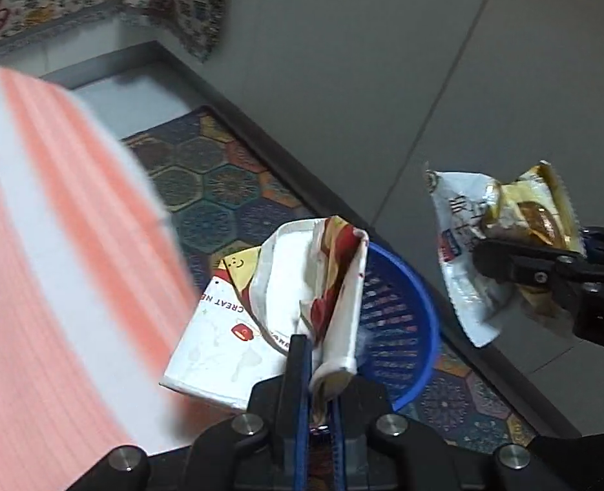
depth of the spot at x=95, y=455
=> Roughly 5.1 inches from the viewpoint.
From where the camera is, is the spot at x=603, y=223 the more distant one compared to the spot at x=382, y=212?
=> No.
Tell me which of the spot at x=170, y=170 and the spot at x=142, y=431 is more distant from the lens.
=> The spot at x=170, y=170.
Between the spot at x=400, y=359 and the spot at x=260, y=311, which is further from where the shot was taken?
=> Probably the spot at x=400, y=359.
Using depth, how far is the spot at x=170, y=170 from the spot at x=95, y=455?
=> That's roughly 30.8 inches.
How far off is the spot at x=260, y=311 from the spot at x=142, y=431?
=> Somewhere around 2.9 inches.
